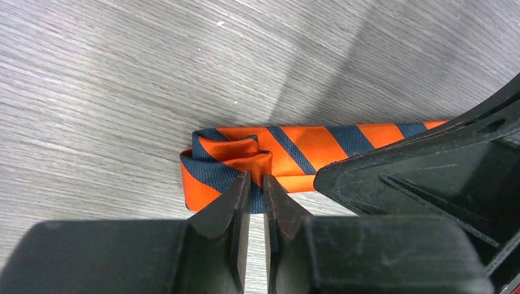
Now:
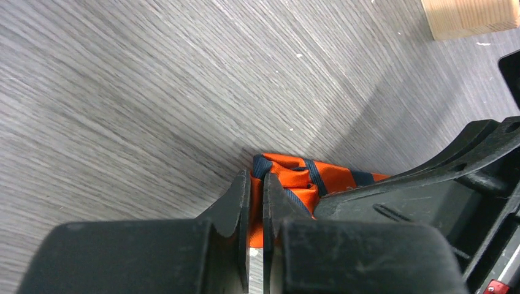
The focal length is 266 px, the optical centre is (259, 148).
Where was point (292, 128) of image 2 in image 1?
[236, 101]
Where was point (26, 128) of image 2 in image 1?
[2, 158]
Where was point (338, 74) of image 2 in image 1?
[278, 27]
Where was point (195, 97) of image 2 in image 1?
[123, 99]
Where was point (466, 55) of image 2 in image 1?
out of view
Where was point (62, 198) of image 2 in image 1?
[50, 201]
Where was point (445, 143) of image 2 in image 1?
[471, 64]
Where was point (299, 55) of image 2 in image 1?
[220, 23]
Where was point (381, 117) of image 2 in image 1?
[355, 59]
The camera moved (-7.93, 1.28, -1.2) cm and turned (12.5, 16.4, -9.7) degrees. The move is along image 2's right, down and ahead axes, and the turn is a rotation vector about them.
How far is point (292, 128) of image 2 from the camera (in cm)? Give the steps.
In image 1: (236, 101)
Lens distortion: small
Without the rotation = (236, 101) rotated by (-12.5, -16.4, 9.7) degrees = (160, 148)
Disparity in x = 160 - 292 = -132 px
Pixels from centre = 160 - 259 = -99 px
Depth = (focal length · move right - pixels from centre · move ahead) / disparity = (266 · (-7.93) - (-99) · (-1.2)) / (-132) = (-2109.38 - 118.8) / (-132) = -2228.18 / (-132) = 16.9 cm
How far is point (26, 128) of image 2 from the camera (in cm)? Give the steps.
In image 1: (2, 158)
Lens distortion: small
Without the rotation = (2, 158) rotated by (-12.5, -16.4, 9.7) degrees = (-220, 162)
Disparity in x = -220 - 26 = -246 px
Pixels from centre = -220 - 259 = -479 px
Depth = (focal length · move right - pixels from centre · move ahead) / disparity = (266 · (-7.93) - (-479) · (-1.2)) / (-246) = (-2109.38 - 574.8) / (-246) = -2684.18 / (-246) = 10.9 cm
